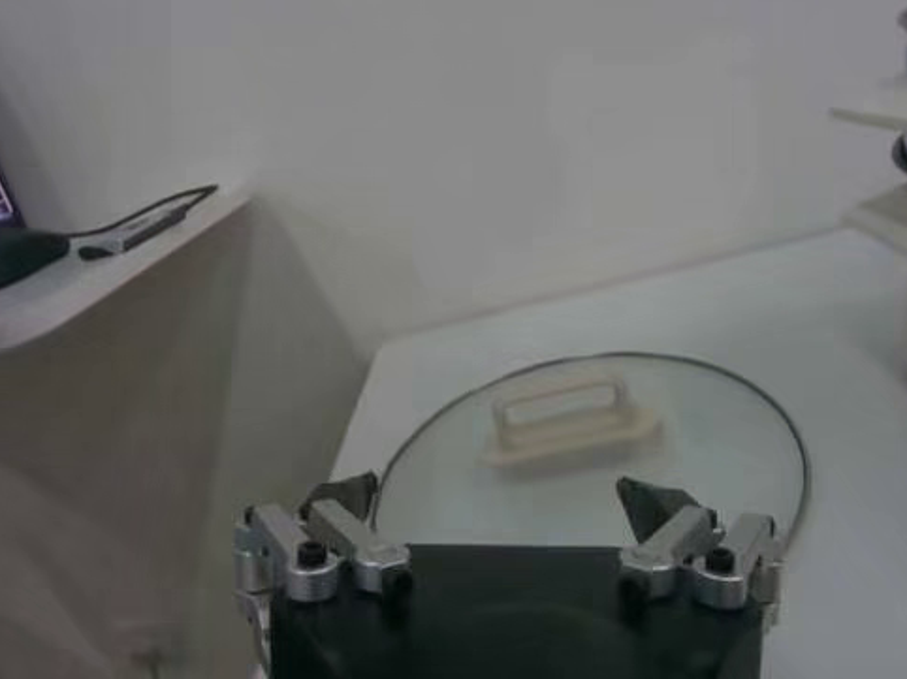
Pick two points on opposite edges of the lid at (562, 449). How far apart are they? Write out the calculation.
Real size ~ 28.4 cm
Endpoints: (399, 449), (804, 449)
Apparent size = 804 - 399 = 405 px
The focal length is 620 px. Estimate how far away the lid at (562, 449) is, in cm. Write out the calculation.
Distance from the camera = focal length * real size / apparent size = 620 * 28.4 / 405 = 43.5 cm
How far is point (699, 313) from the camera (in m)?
0.56
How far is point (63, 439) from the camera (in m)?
0.76
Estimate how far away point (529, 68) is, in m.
0.58
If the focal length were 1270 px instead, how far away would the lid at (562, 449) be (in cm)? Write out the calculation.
Distance from the camera = focal length * real size / apparent size = 1270 * 28.4 / 405 = 89.1 cm
